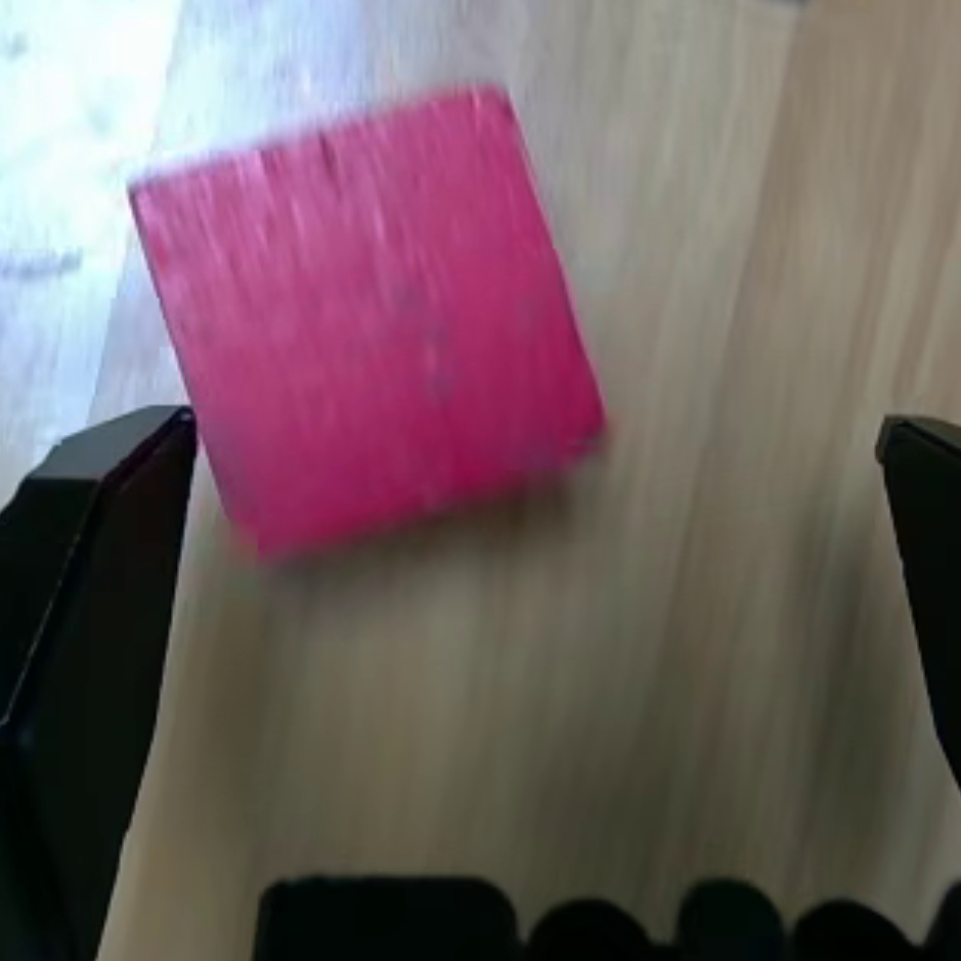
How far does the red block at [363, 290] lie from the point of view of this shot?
12.0 centimetres
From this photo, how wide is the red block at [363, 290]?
3.8 centimetres
